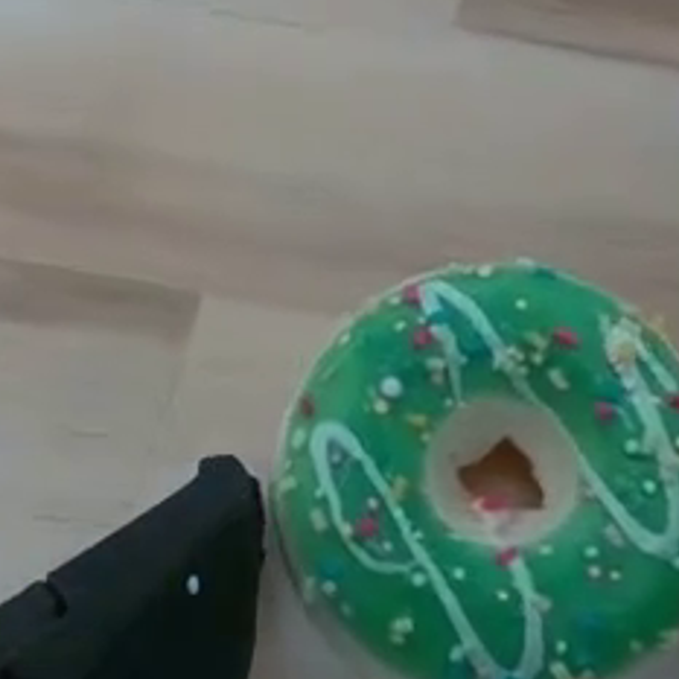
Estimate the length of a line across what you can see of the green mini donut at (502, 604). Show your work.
Real size ~ 4.5 cm
Edges: (376, 297), (619, 675)
Size in the image = sqrt((619 - 376)**2 + (675 - 297)**2) = 449 px
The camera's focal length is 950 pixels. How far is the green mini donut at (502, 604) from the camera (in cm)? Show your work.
Distance from the camera = focal length * real size / size in the image = 950 * 4.5 / 449 = 9.5 cm
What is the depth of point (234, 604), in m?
0.092
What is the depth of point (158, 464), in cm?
11.4
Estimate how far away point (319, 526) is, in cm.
9.5
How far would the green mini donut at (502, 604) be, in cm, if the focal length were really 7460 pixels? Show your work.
Distance from the camera = focal length * real size / size in the image = 7460 * 4.5 / 449 = 74.8 cm
